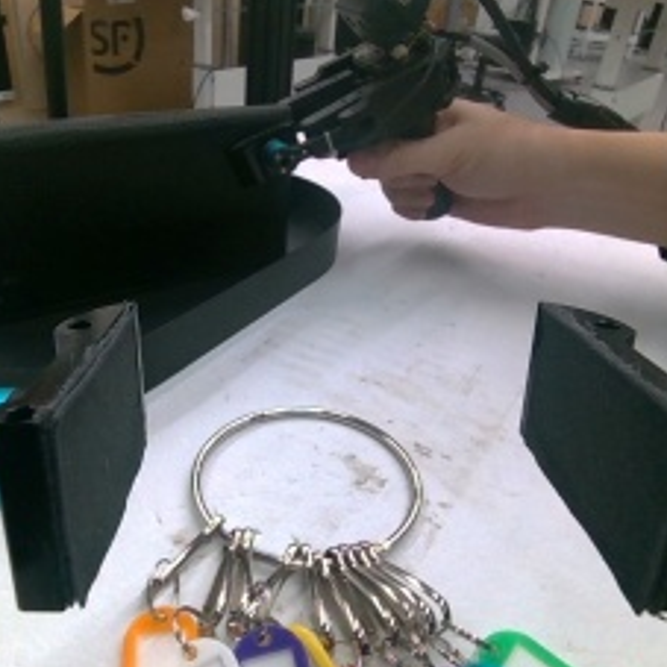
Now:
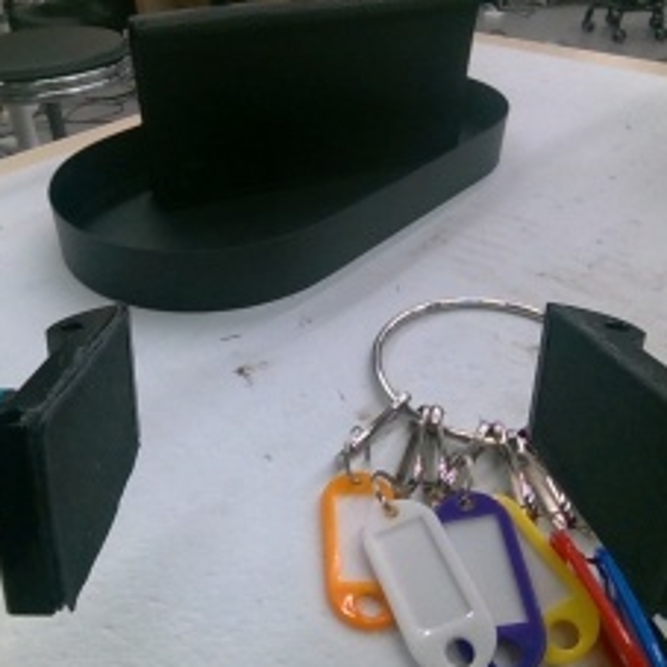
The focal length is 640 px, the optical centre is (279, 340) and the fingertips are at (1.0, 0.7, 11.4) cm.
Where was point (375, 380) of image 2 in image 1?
[194, 500]
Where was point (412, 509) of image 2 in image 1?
[211, 649]
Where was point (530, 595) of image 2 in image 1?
out of view
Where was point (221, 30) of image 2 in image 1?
[31, 148]
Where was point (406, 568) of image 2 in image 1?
out of view
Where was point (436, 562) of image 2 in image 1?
out of view
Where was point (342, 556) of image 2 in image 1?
out of view
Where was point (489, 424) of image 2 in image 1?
[297, 545]
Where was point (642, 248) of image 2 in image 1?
[455, 350]
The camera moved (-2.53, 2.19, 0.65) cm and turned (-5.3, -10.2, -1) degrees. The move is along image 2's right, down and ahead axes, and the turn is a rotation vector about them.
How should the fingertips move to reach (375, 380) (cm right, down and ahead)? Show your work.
Same point in image 1: (194, 500)
Lens distortion: small
With the camera's turn undone = (194, 500) rotated by (5.3, 10.2, 1) degrees = (307, 437)
Parallax in x = 307 − 375 = -68 px
Pixels from centre = 307 − 279 = 28 px
Depth = (focal length × move right − pixels from centre × move ahead) ÷ parallax = (640 × (-2.53) − 28 × 0.65) ÷ (-68) = (-1619.2 − 18.2) ÷ (-68) = -1637.4 ÷ (-68) = 24.1 cm
Right of the camera = (x − centre x) × depth ÷ focal length = (375 − 279) × 24.1 ÷ 640 = 3.6 cm
Down from the camera = (y − centre y) × depth ÷ focal length = (380 − 340) × 24.1 ÷ 640 = 1.5 cm
Offset = (right, down, depth) − fingertips = (3.6, 1.5, 24.1) − (1.0, 0.7, 11.4) = (2.6, 0.8, 12.7) cm
If I closed now, would that point be between the fingertips? no
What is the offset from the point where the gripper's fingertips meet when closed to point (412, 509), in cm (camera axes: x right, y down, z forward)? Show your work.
Same point in image 1: (211, 649)
Lens distortion: small
With the camera's turn undone = (211, 649) rotated by (5.3, 10.2, 1) degrees = (321, 578)
Parallax in x = 321 − 412 = -91 px
Pixels from centre = 321 − 279 = 42 px
Depth = (focal length × move right − pixels from centre × move ahead) ÷ parallax = (640 × (-2.53) − 42 × 0.65) ÷ (-91) = (-1619.2 − 27.3) ÷ (-91) = -1646.5 ÷ (-91) = 18.1 cm
Right of the camera = (x − centre x) × depth ÷ focal length = (412 − 279) × 18.1 ÷ 640 = 3.8 cm
Down from the camera = (y − centre y) × depth ÷ focal length = (509 − 340) × 18.1 ÷ 640 = 4.8 cm
Offset = (right, down, depth) − fingertips = (3.8, 4.8, 18.1) − (1.0, 0.7, 11.4) = (2.8, 4.1, 6.7) cm
If I closed now, would that point be between the fingertips? no
